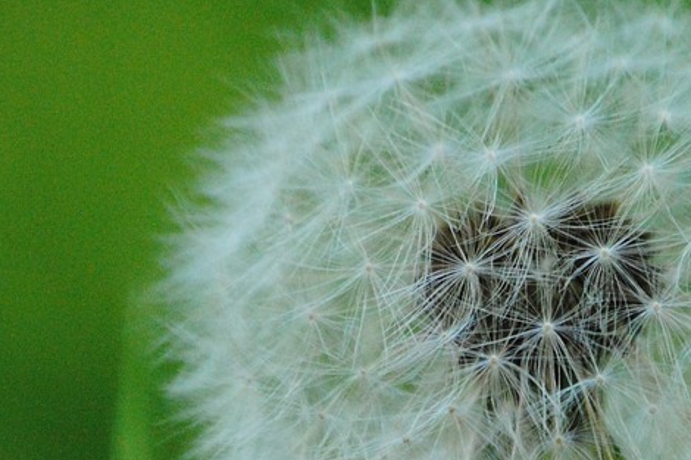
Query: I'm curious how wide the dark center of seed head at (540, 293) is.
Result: Around 0.014 m.
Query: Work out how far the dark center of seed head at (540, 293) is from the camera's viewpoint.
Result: Around 0.109 m.
